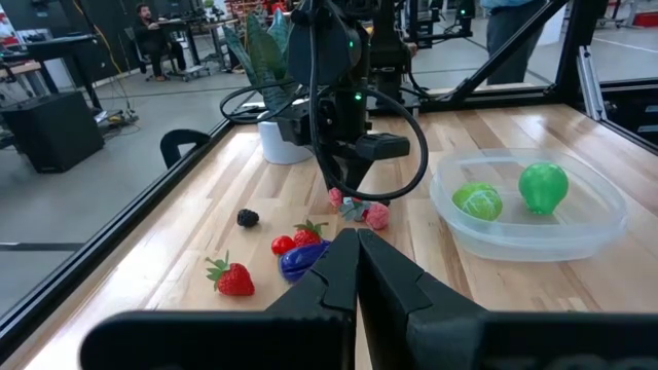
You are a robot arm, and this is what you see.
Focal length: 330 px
<question>What's the left-right separation from the fingertips to the purple eggplant near (298, 258)? Round it.</question>
<answer>4 centimetres left</answer>
<question>Determine the vertical component, in the gripper camera image, of the strawberry near (229, 275)'s offset from the gripper's pointing line. Round it.</question>
<answer>13 centimetres down</answer>
<question>How far forward of the tool tip is the purple eggplant near (298, 258), along the tool axis? Round it.</question>
<answer>19 centimetres</answer>
<question>Need to know: does aligning with the strawberry near (229, 275) require a leftward move of the jaws?</question>
<answer>yes</answer>
<question>how much further forward from the gripper tips to the strawberry near (229, 275)
Round it.</question>
<answer>17 centimetres</answer>
